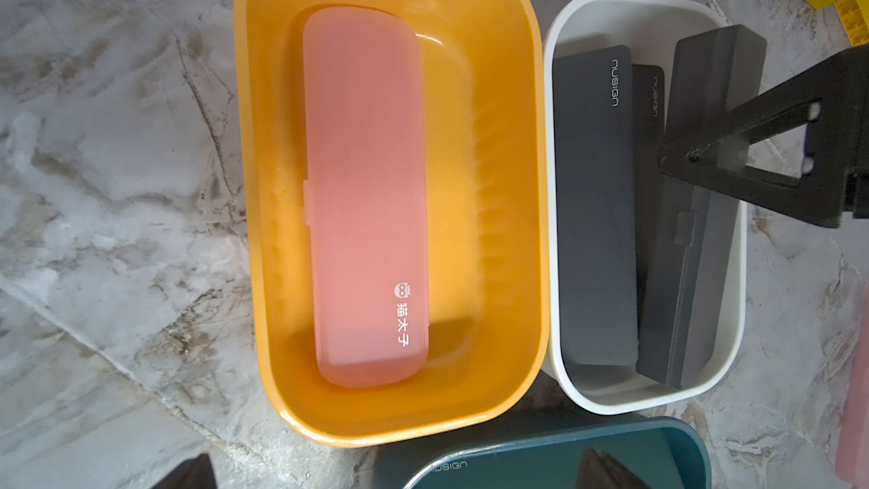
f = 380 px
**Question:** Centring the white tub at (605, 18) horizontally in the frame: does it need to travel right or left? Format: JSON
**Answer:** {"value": "left"}

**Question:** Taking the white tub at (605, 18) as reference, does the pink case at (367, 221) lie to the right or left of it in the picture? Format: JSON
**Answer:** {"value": "left"}

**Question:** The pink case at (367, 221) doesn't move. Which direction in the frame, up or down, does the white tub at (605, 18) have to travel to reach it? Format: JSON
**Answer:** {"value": "down"}

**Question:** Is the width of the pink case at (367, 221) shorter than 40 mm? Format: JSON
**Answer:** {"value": false}

